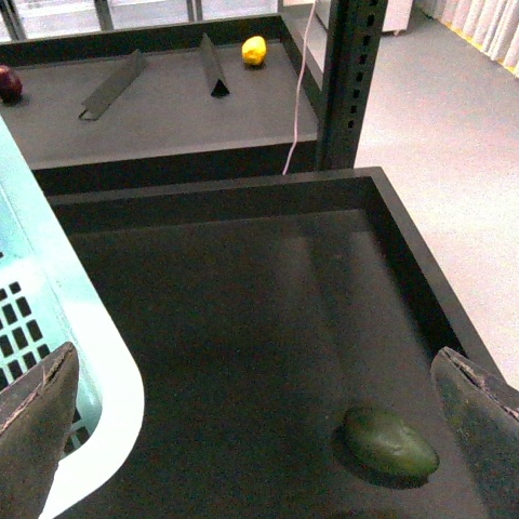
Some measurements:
Q1. What side-to-side motion aligns the claw with the green avocado? Answer in centimetres. Positive means right.
A1. +16.3

